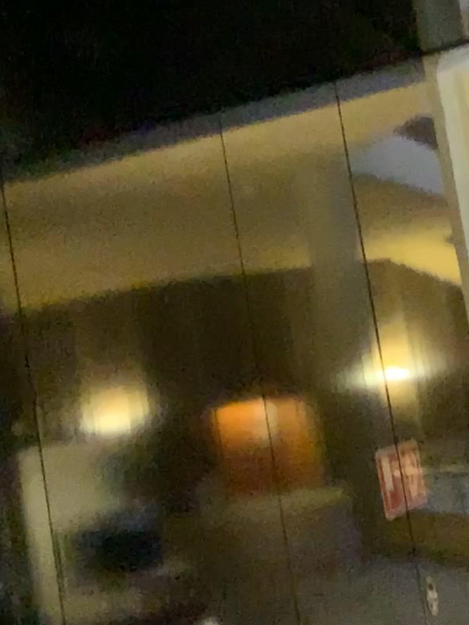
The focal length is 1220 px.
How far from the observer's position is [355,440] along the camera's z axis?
2.84 m

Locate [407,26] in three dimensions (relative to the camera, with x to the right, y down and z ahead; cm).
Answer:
(55, -92, 386)

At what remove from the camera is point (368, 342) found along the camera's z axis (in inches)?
119

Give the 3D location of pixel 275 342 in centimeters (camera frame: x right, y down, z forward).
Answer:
(8, 6, 242)

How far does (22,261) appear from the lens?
66.2 inches

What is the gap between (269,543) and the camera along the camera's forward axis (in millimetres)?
2147

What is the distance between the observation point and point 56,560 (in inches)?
64.6

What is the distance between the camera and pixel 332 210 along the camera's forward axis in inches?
111

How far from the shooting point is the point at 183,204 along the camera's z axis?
2.13 meters

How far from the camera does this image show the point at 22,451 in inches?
63.7

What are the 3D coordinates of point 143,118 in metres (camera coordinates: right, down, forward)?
(-0.15, -0.33, 2.07)

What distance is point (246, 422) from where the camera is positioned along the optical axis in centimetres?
214
